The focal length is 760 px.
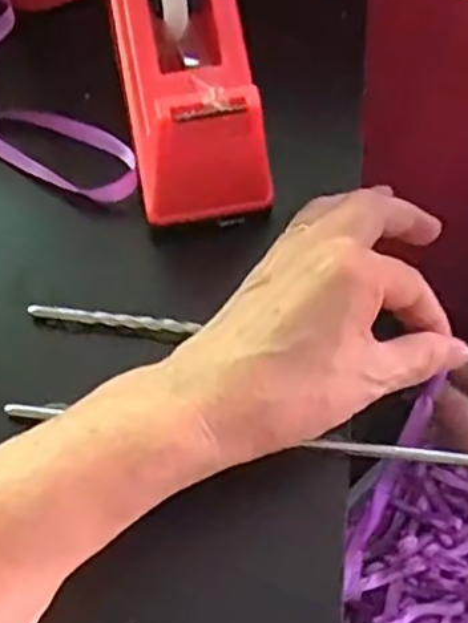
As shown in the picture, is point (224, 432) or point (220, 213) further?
point (220, 213)

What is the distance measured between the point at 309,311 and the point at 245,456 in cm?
5.7

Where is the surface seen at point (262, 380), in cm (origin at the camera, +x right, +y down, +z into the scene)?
(1.0, 2.5, 26.8)

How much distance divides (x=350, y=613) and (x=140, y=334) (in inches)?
15.67

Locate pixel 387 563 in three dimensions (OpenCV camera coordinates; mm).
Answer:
(129, 212, 628)

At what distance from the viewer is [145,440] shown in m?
0.25

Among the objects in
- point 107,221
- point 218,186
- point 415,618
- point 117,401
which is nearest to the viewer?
point 117,401

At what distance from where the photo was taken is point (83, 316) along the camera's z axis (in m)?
0.34

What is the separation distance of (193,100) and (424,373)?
0.15 metres

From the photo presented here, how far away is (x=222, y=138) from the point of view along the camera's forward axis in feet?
1.10

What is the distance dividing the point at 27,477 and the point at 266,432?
8.5cm

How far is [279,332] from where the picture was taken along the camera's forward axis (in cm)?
27.5

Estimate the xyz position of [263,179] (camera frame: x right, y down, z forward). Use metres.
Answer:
(0.013, -0.060, 0.358)

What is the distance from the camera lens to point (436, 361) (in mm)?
313

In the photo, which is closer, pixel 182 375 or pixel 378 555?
pixel 182 375

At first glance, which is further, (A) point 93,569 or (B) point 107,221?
(B) point 107,221

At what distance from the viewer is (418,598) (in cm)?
61.4

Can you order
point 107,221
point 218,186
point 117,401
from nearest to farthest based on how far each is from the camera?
point 117,401 → point 218,186 → point 107,221

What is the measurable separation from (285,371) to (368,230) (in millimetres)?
81

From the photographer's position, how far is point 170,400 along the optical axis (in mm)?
263

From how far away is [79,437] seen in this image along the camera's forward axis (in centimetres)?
25.1

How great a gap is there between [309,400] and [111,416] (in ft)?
0.23

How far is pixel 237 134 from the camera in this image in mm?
336
